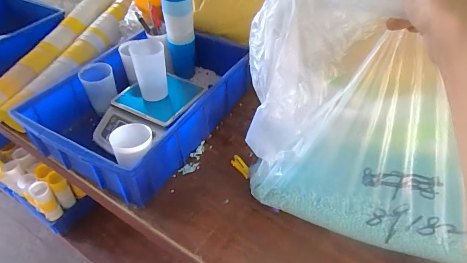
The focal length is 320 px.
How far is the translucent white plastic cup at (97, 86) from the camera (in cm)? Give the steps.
Edges: (82, 68), (104, 113)
Real size ~ 10.5 cm
Size in pixels = sqrt((104 - 82)**2 + (113 - 68)**2) = 50 px
Depth = focal length * real size / size in pixels = 320 * 10.5 / 50 = 67.2 cm
